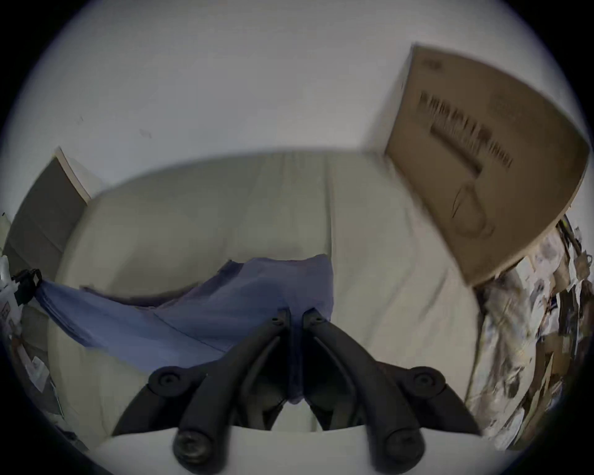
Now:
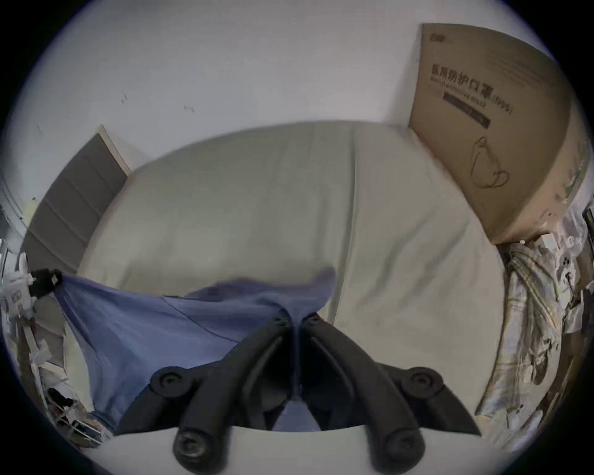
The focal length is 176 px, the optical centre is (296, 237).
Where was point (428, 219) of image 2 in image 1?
[408, 285]
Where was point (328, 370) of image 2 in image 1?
on the gripper
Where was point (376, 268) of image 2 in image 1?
hidden
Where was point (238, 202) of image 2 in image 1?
[194, 273]
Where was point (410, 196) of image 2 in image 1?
[389, 258]
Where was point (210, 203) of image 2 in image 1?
[163, 269]
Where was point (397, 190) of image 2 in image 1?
[375, 252]
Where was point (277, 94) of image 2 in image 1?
[240, 115]
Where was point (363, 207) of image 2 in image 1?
[338, 281]
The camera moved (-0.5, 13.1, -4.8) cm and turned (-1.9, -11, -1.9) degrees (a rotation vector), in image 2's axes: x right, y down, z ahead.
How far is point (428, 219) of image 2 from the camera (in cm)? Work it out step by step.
Match in image 1: (408, 285)
Lens distortion: too large to triangulate
Estimated depth: about 29.6 cm
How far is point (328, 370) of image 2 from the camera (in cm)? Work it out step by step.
Match in image 1: it moves with the camera, so can't triangulate
Estimated depth: about 6.1 cm
